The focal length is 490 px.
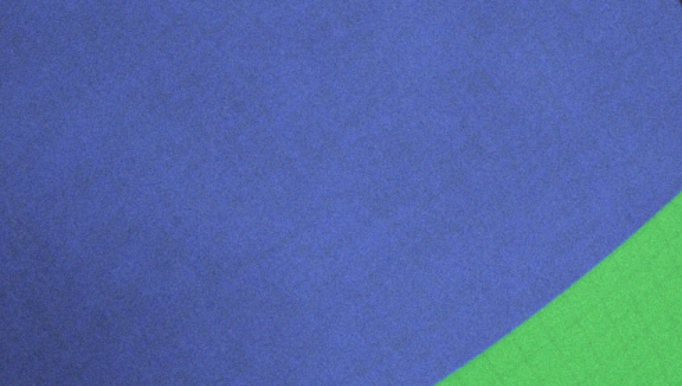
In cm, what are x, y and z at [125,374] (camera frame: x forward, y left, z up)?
(24.4, 12.2, -10.1)

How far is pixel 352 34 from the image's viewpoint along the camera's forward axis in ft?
0.780

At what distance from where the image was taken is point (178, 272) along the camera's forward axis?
0.242 metres

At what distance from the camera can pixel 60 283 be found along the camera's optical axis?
0.241 metres

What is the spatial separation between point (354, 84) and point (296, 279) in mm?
102

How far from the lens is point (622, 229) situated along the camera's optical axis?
0.243 m

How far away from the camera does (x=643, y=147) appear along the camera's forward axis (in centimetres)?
24.1

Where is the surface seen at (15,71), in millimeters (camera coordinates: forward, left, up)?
(236, 189, 75)

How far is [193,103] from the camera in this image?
23.8 centimetres

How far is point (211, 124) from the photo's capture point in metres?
0.239

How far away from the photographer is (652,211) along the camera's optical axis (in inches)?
9.56

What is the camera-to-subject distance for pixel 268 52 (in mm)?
238

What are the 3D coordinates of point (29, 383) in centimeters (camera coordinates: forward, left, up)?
(24.4, 19.4, -11.5)
